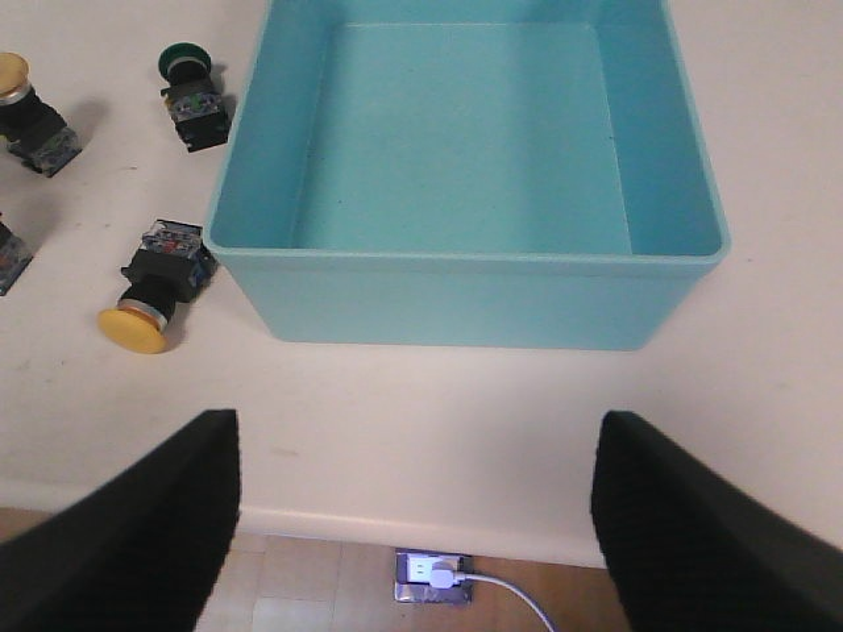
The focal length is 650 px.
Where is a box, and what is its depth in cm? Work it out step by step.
Position in the image: (460, 298)
Opposite edges: (223, 175), (710, 175)
Size in pixels = 710 - 223 = 487 px
Actual size ≈ 23.4 cm
Depth = focal length · actual size / size in pixels = 650 · 23.4 / 487 = 31.2 cm
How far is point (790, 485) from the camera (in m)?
0.334
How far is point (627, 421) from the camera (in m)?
0.109
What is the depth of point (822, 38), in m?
0.517
